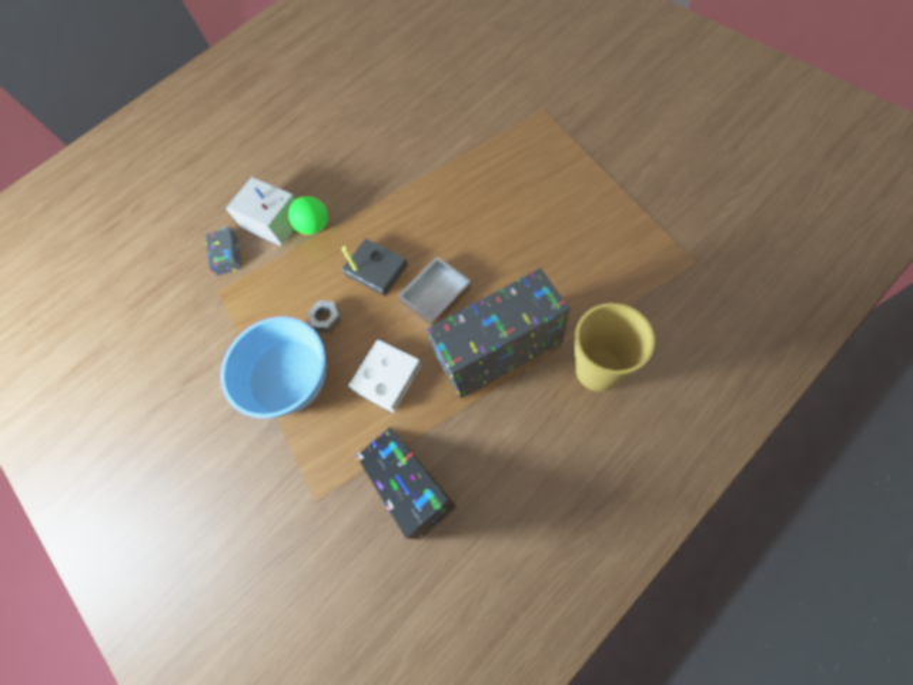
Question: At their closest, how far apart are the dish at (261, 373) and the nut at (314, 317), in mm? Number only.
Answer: 13

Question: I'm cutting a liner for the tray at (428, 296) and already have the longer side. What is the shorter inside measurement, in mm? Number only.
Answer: 57

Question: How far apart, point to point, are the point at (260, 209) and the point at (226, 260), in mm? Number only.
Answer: 91

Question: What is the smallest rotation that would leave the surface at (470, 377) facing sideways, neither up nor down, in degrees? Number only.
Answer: 0

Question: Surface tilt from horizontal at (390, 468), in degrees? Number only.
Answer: 34

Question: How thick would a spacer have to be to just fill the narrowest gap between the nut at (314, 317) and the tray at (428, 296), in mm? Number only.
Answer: 86

